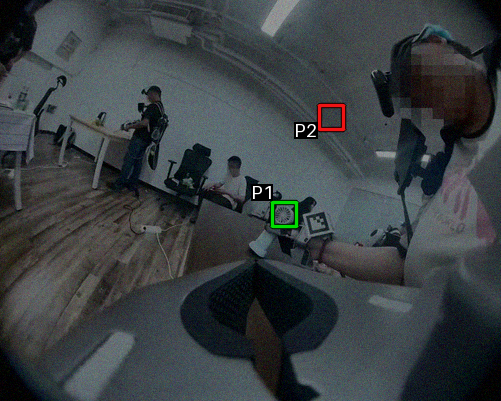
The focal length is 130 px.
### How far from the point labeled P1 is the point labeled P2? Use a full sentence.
The point labeled P2 and the point labeled P1 sit about 3.74 metres from each other.

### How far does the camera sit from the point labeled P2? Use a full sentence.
The point labeled P2 is at a depth of 2.67 metres.

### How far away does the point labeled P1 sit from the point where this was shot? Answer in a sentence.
The distance from the camera to the point labeled P1 comes out to 0.39 metres.

